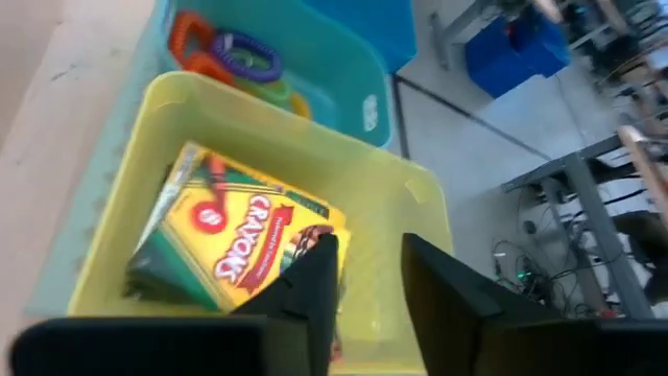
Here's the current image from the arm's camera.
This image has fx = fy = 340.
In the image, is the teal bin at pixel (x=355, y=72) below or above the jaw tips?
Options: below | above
above

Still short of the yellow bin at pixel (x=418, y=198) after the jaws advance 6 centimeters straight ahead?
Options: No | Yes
Yes

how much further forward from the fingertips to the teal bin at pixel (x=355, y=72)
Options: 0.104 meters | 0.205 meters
0.205 meters

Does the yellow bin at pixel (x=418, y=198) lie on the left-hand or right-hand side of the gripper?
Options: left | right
right

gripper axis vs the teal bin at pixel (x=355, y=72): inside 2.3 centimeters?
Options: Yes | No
No

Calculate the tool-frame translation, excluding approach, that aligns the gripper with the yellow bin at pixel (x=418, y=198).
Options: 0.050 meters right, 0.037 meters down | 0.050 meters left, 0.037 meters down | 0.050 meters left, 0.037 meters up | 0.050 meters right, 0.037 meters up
0.050 meters right, 0.037 meters down

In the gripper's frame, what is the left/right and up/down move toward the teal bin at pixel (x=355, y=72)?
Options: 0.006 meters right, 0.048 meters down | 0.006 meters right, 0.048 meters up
0.006 meters right, 0.048 meters up

